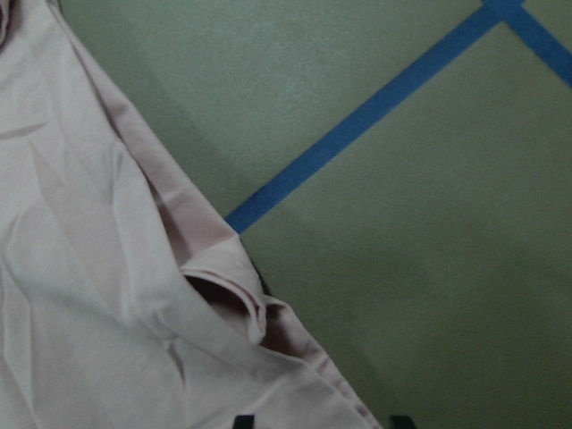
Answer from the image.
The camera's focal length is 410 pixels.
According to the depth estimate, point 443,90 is 17.1 centimeters from the camera.
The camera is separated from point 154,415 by 17.2 centimeters.
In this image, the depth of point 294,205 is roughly 17.5 centimeters.
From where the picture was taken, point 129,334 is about 17.8 centimeters away.
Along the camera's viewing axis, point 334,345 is 16.5 centimeters out.
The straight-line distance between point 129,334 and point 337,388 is 9.1 centimeters.
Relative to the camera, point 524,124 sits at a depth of 16.4 centimeters.
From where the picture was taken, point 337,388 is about 16.3 centimeters away.
